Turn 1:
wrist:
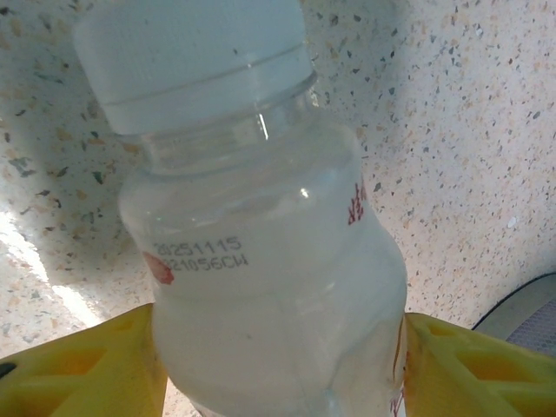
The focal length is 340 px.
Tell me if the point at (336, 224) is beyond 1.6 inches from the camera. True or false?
true
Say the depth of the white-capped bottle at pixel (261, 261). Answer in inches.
Depth: 2.5 inches.
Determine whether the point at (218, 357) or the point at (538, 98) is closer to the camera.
The point at (218, 357) is nearer.
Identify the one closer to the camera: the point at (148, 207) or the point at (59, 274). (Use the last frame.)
Looks like the point at (148, 207).
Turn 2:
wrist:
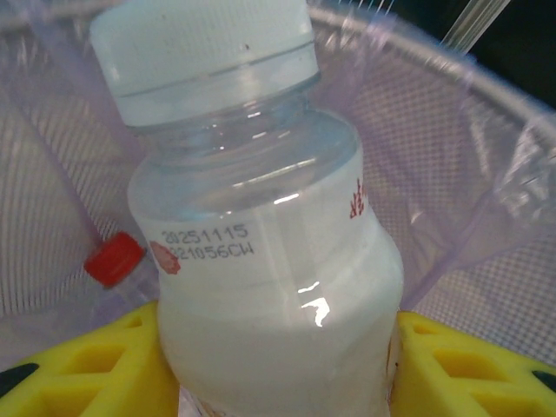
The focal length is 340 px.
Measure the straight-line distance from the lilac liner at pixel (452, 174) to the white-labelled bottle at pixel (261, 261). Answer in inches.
It comes to 5.3 inches.
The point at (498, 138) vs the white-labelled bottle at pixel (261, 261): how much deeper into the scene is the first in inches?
3.2 inches more distance.
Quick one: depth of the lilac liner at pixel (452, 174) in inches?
It's 6.2 inches away.
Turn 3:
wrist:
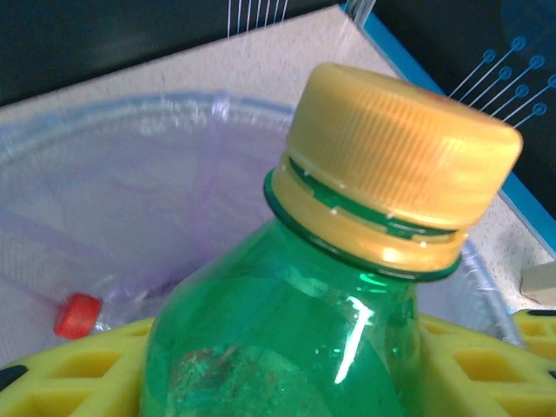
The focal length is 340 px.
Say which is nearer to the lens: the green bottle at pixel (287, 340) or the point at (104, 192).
The green bottle at pixel (287, 340) is closer to the camera.
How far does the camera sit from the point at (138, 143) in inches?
It's about 5.8 inches away.
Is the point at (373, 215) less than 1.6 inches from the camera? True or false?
false
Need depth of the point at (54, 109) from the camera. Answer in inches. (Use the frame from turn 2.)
Estimated at 5.4 inches.
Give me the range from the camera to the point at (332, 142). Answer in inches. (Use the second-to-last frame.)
2.4 inches or so.
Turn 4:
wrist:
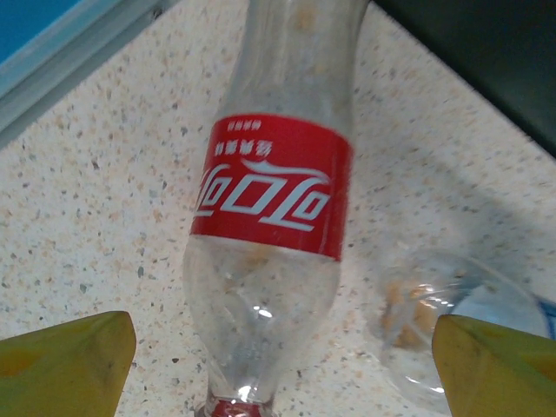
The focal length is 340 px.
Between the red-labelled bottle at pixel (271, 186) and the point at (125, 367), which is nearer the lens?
It's the point at (125, 367).
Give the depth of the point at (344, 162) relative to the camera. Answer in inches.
Maybe 5.0 inches.
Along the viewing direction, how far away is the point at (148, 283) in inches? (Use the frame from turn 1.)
About 4.4 inches from the camera.
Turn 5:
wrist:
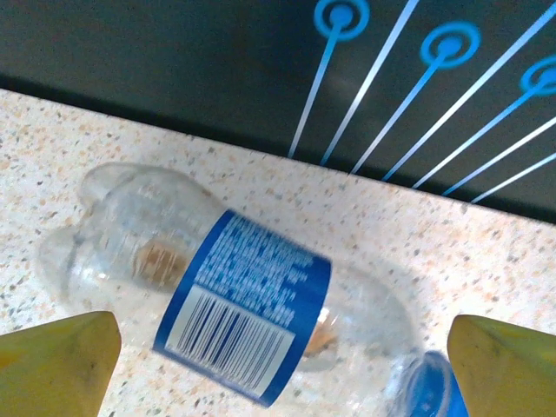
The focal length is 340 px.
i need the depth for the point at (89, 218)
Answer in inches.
Approximately 6.1 inches.
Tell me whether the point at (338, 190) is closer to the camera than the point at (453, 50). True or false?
false
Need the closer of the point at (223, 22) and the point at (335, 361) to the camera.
The point at (223, 22) is the nearer one.
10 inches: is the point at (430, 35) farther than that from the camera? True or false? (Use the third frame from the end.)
true
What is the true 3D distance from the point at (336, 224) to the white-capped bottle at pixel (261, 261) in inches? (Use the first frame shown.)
Close to 0.7 inches.
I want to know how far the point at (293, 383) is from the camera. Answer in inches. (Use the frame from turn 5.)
It's about 5.8 inches away.
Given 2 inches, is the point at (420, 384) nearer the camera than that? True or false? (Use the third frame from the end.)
false
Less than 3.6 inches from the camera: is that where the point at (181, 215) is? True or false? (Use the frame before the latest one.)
false
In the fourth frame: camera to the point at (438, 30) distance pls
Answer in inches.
7.7 inches or so.
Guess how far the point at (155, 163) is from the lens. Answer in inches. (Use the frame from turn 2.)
Somewhere near 2.5 inches.
